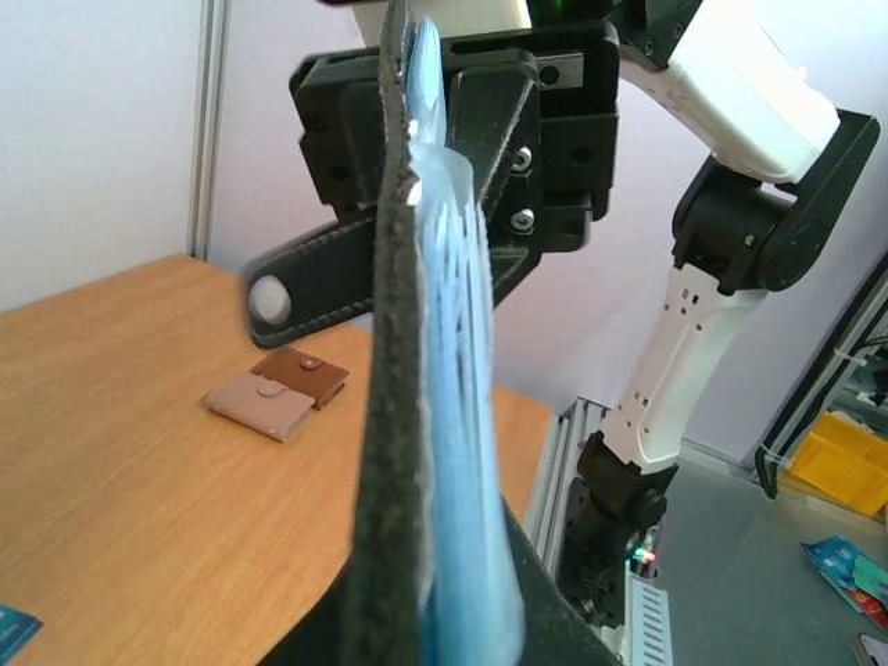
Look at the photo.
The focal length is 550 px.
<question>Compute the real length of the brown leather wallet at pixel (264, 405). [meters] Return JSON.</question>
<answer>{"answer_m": 0.110}</answer>
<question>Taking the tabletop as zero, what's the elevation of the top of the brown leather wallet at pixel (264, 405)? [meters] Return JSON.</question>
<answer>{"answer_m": 0.019}</answer>
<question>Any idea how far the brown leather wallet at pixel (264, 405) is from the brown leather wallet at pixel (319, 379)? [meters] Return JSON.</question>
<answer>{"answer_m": 0.092}</answer>
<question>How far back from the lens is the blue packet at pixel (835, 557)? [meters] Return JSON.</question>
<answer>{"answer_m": 0.673}</answer>
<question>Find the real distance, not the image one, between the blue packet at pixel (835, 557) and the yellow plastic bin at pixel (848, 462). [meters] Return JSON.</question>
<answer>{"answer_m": 0.177}</answer>
